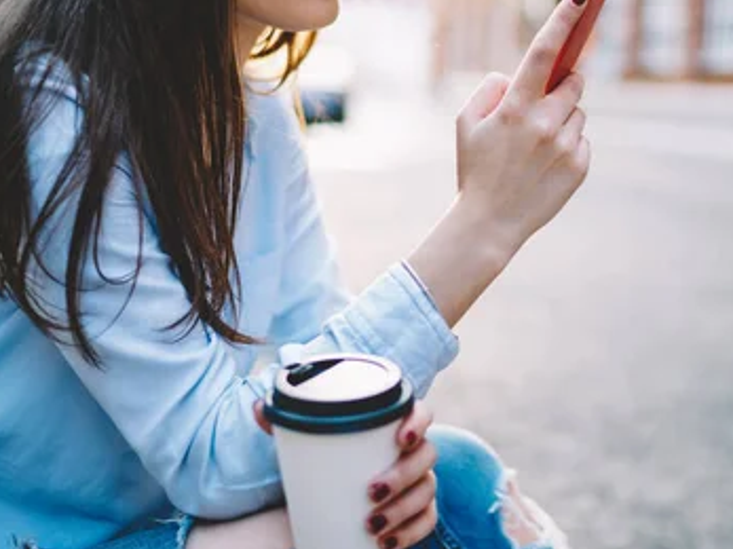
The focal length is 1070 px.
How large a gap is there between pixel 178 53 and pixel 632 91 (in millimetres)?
19798

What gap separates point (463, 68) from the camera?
36.5m

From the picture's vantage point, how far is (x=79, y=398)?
1.31 metres

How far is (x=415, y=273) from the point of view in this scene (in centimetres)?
127

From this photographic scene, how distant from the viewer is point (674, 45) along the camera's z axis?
63.0ft

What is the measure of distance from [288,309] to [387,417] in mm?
786

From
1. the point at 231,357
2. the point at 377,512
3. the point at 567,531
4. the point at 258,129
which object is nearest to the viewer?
the point at 377,512

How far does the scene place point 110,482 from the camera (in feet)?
4.41

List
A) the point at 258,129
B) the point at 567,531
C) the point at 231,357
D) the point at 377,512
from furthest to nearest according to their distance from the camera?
the point at 567,531 → the point at 258,129 → the point at 231,357 → the point at 377,512

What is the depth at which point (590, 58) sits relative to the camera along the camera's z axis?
22728 mm

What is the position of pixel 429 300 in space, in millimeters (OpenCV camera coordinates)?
(75, 31, 1258)

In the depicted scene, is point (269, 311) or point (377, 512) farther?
point (269, 311)

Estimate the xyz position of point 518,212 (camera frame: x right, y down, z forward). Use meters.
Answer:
(0.19, -0.08, 1.32)

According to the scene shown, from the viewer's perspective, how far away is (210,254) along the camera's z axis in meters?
1.29

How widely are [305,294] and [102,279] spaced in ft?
2.10

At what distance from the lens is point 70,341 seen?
3.93 feet

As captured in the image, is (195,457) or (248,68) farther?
(248,68)

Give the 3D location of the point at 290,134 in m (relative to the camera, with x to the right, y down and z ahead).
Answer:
(-0.12, -0.22, 1.71)

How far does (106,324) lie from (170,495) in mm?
207

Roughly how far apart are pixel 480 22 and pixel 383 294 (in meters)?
34.6

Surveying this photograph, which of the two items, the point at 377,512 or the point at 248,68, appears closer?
the point at 377,512

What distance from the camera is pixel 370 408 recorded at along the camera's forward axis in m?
1.03
